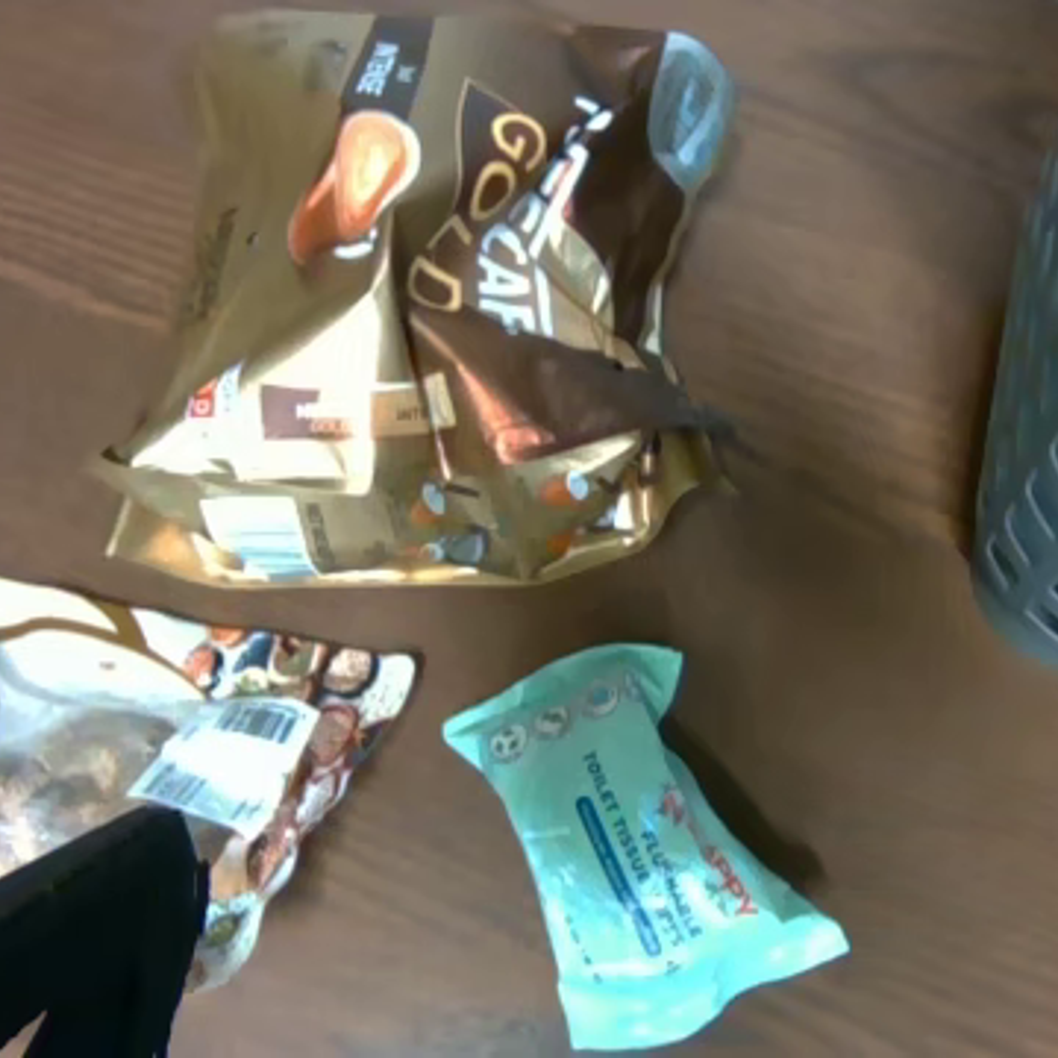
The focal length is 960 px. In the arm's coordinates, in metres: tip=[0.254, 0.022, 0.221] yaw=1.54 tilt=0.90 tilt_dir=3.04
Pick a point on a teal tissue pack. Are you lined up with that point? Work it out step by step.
Teal tissue pack: pixel (639, 853)
Going straight down, the gripper lands at: (600, 939)
Gap right in the picture ~ 0.009 m
Gap up in the picture ~ 0.022 m
Picture right, in the arm's axes = (cos(yaw), sin(yaw)) = (cos(1.54), sin(1.54)) = (0.031, 1.000)
Picture up, in the arm's axes = (-sin(yaw), cos(yaw)) = (-1.000, 0.031)
Move = gap right * picture right + gap up * picture up = 0.009 * (0.031, 1.000) + 0.022 * (-1.000, 0.031) = (-0.022, 0.010) m
New position = tip + move = (0.254, 0.022) + (-0.022, 0.010) = (0.232, 0.032) m
Length of the move = sqrt((-0.022)**2 + 0.010**2) = 0.024 m
Lined up (within 0.02 m)? 0.024 >= 0.02, so no
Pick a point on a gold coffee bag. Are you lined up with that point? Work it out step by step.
Gold coffee bag: pixel (430, 295)
Going straight down, the gripper lands at: (600, 939)
Gap right in the picture ~ -0.064 m
Gap up in the picture ~ 0.187 m
Picture right, in the arm's axes = (cos(yaw), sin(yaw)) = (cos(1.54), sin(1.54)) = (0.031, 1.000)
Picture up, in the arm's axes = (-sin(yaw), cos(yaw)) = (-1.000, 0.031)
Move = gap right * picture right + gap up * picture up = -0.064 * (0.031, 1.000) + 0.187 * (-1.000, 0.031) = (-0.189, -0.058) m
New position = tip + move = (0.254, 0.022) + (-0.189, -0.058) = (0.065, -0.036) m
Length of the move = sqrt((-0.189)**2 + (-0.058)**2) = 0.198 m
Lined up (within 0.02 m)? 0.198 >= 0.02, so no
